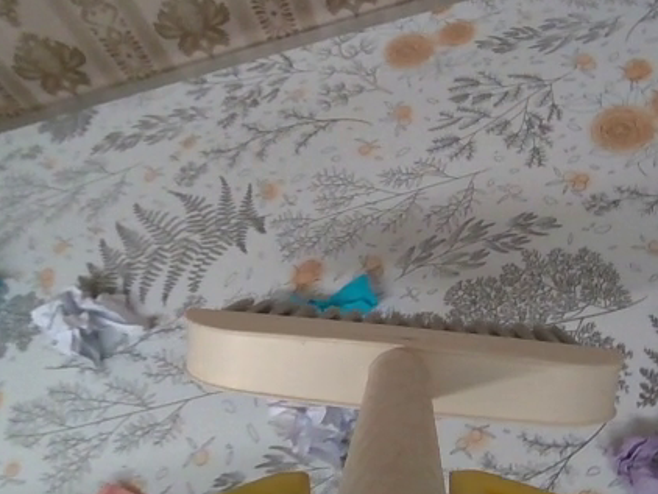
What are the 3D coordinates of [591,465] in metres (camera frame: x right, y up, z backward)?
(0.138, -0.114, -0.306)

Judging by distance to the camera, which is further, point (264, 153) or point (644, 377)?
point (264, 153)

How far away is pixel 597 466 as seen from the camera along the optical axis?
304 mm

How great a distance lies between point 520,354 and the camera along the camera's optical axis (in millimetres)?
194

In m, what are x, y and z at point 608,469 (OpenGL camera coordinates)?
(0.146, -0.116, -0.303)

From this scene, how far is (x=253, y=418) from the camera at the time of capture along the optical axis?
1.221 ft

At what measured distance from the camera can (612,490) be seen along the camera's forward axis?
0.297 m

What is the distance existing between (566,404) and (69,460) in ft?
1.069

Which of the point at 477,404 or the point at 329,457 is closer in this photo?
the point at 477,404

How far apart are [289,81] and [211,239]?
0.156m

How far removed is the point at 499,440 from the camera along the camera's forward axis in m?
0.325

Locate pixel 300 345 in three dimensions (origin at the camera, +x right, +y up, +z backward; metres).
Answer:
(-0.009, -0.032, -0.200)

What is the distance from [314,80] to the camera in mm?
509

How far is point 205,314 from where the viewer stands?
0.219 meters

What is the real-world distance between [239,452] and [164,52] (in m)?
0.385

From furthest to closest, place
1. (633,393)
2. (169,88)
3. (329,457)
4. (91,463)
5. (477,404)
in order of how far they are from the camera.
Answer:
(169,88)
(91,463)
(329,457)
(633,393)
(477,404)

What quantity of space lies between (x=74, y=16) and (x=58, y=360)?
30.0cm

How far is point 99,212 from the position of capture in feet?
1.635

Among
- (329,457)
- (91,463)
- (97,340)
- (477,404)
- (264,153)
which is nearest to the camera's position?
(477,404)

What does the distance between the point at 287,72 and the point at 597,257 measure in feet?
0.976

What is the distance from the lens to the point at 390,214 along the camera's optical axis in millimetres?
421

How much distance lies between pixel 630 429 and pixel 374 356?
0.635 feet
